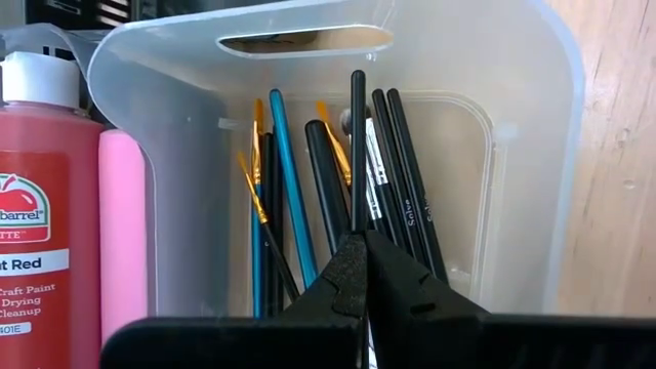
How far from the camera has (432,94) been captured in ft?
0.469

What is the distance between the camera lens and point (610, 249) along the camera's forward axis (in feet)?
0.407

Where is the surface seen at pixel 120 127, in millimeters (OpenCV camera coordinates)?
(-75, -22, 118)

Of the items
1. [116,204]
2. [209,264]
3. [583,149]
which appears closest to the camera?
[583,149]

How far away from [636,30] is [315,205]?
14.2 centimetres

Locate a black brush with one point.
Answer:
[358,154]

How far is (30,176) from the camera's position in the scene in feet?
0.446

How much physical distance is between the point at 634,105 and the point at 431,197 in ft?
0.258

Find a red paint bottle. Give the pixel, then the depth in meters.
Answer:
[40,206], 0.139 meters

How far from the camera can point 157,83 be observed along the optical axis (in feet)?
0.425

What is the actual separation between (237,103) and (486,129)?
0.395 ft

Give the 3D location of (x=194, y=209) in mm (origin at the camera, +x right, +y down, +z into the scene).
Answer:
(-65, 10, 157)

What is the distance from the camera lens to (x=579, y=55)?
12.2 centimetres

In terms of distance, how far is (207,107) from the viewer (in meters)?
0.161

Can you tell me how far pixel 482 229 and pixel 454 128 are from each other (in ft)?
0.145

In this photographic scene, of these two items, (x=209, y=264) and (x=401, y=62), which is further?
(x=209, y=264)

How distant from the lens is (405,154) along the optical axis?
14.2cm

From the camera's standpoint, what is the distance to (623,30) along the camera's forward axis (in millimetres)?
117

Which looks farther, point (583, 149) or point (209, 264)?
point (209, 264)
